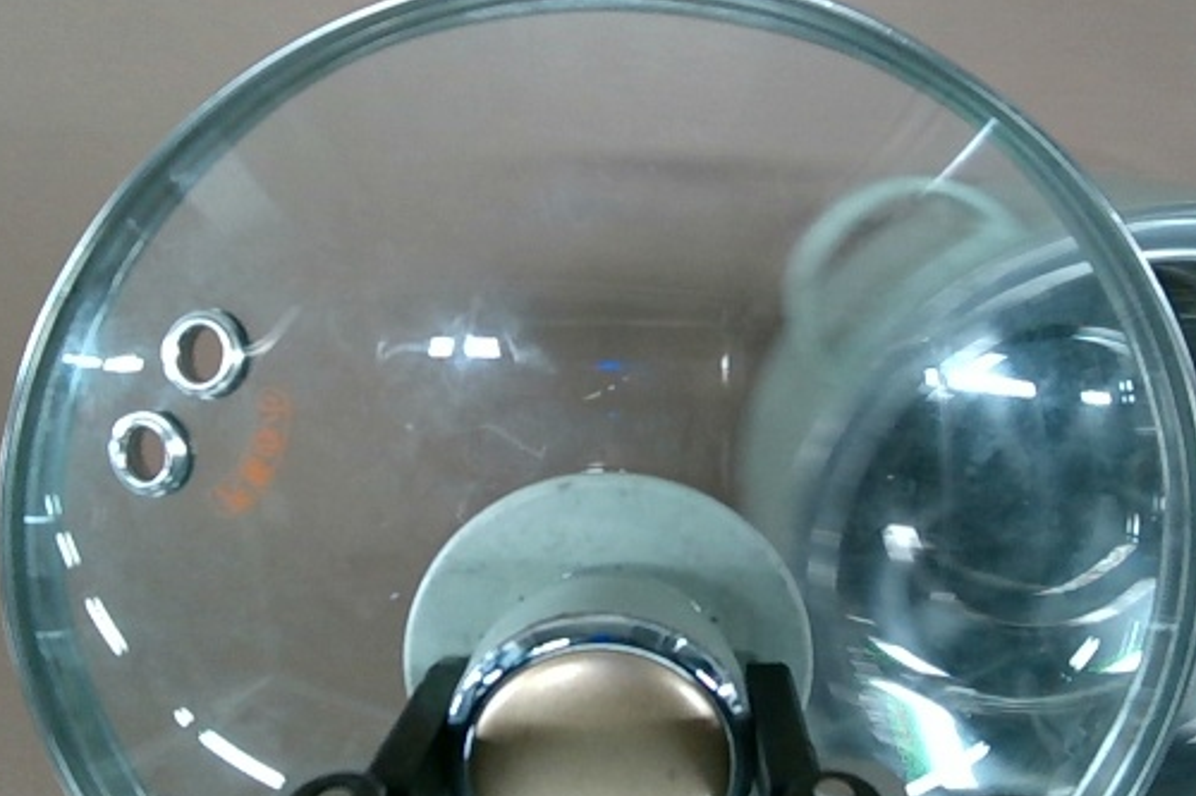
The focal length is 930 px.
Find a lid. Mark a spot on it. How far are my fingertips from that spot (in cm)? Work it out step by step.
Where the fingertips would meet: at (606, 712), depth ~ 16.4 cm
Lid: at (532, 225), depth ~ 36.7 cm
Forward = object depth - fingertip depth = 36.7 - 16.4 = 20.3 cm
Right of the fingertips ~ -4.2 cm
Down from the fingertips ~ -11.6 cm
Distance = sqrt(forward**2 + right**2 + down**2) = sqrt(20.3**2 + (-4.2)**2 + (-11.6)**2) = 23.8 cm
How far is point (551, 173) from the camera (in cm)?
37.0
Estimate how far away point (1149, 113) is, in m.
0.379
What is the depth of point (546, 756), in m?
0.131
